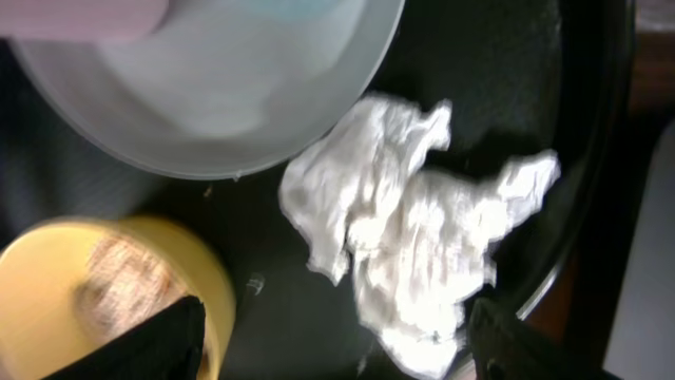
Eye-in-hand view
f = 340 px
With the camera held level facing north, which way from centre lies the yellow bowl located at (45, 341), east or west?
west

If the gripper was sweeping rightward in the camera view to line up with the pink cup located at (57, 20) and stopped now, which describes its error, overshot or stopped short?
overshot

